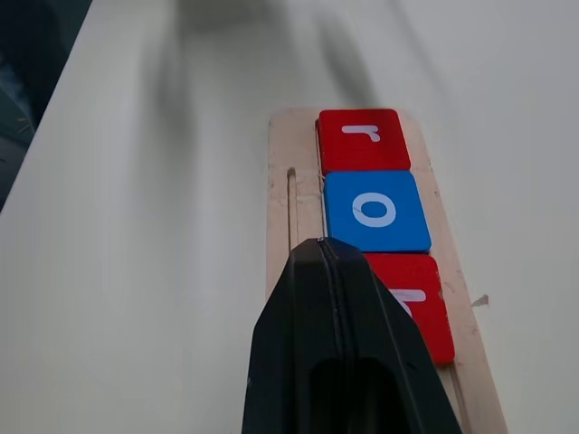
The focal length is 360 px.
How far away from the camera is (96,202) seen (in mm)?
141

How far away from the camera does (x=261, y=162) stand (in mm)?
148

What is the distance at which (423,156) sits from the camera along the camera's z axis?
0.458 feet

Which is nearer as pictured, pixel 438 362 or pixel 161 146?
pixel 438 362

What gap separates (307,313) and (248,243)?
0.221 feet

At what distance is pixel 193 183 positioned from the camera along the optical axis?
144 mm

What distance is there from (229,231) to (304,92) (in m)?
0.081

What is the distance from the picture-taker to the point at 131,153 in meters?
0.154

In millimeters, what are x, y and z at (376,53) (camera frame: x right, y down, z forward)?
(48, -84, 184)

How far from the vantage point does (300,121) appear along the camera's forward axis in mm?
149

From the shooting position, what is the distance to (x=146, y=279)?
12.3 cm

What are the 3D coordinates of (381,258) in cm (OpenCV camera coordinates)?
(3.0, 1.3, 10.9)

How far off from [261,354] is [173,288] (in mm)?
66

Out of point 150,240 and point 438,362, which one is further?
point 150,240

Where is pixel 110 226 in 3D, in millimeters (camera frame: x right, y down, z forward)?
(-66, 4, 135)

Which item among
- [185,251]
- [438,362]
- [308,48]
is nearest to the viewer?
[438,362]

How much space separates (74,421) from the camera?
101 mm

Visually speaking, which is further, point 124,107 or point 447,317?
point 124,107

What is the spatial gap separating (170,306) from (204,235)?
0.028 metres

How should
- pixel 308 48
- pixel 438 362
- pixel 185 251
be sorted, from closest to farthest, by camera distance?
1. pixel 438 362
2. pixel 185 251
3. pixel 308 48

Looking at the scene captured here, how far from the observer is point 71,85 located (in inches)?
7.09

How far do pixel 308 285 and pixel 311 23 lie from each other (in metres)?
0.179

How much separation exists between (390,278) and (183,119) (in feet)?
0.378
